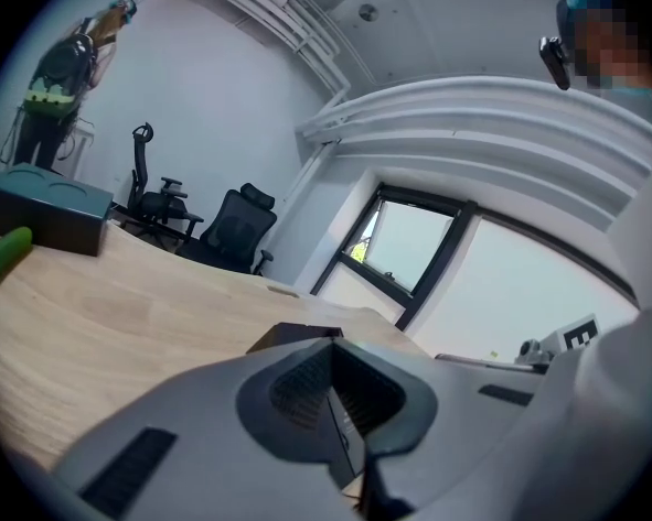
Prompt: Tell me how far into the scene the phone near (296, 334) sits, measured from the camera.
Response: 0.18 m

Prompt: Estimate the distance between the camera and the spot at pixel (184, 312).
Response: 0.20 m

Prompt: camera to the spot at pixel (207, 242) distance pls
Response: 1.17 m

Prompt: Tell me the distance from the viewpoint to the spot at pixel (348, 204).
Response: 1.46 m

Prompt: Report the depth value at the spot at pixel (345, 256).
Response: 1.58 m

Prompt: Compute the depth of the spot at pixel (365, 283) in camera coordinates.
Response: 1.40 m

